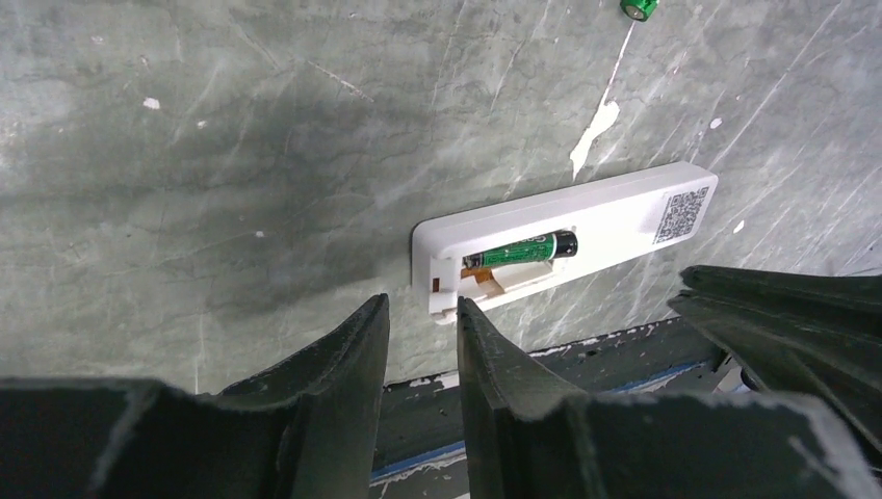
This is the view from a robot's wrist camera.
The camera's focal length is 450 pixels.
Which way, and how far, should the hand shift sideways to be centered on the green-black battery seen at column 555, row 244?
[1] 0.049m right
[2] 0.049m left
[1] 0.049m right
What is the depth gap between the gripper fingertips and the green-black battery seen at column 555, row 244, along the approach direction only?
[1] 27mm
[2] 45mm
[1] 27mm
